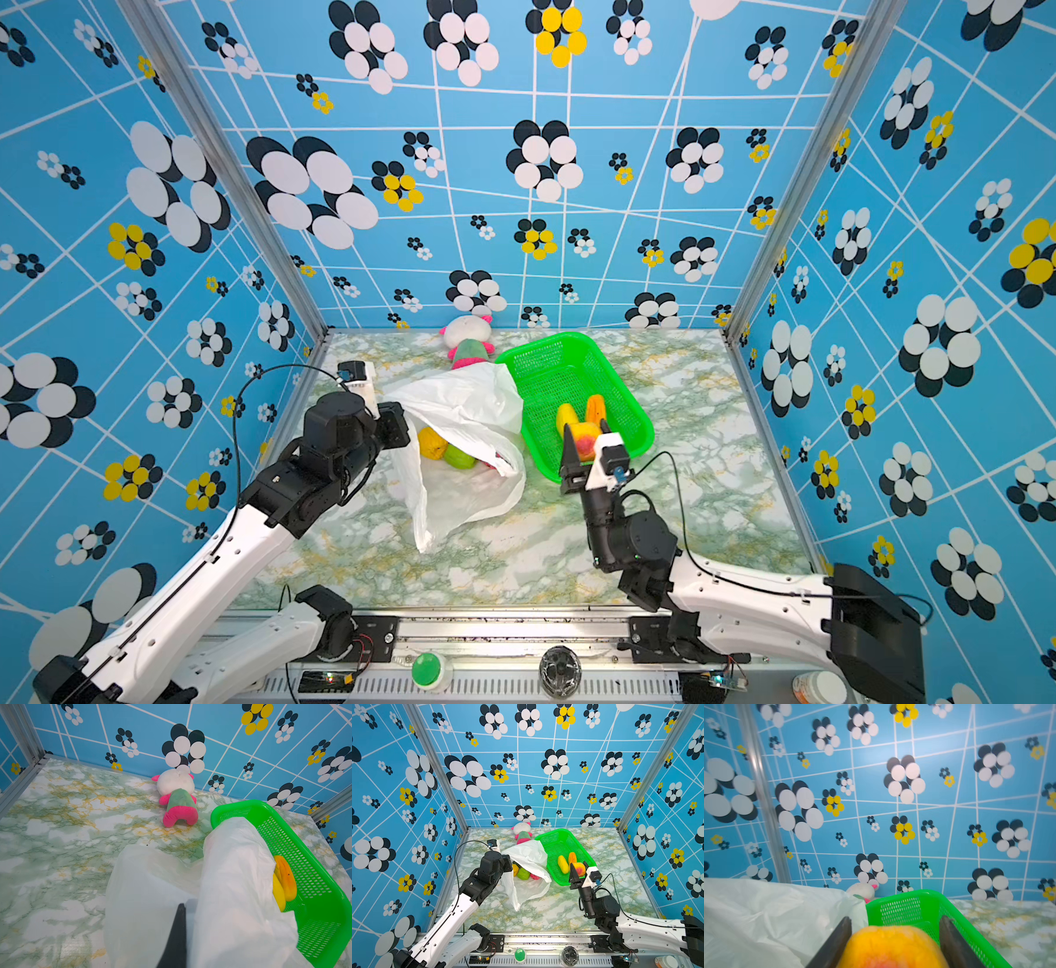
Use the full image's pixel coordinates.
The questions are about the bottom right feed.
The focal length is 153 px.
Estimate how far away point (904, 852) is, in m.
0.657
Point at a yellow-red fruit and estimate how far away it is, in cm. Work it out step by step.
Location: (893, 951)
Edge pixels: (843, 952), (941, 952)
Size in the image = 941 - 843 = 98 px
Physical size ≈ 4.9 cm
Depth = focal length · physical size / size in the image = 153 · 4.9 / 98 = 7.7 cm
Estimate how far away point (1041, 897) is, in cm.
56.9
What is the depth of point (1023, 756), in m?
0.500
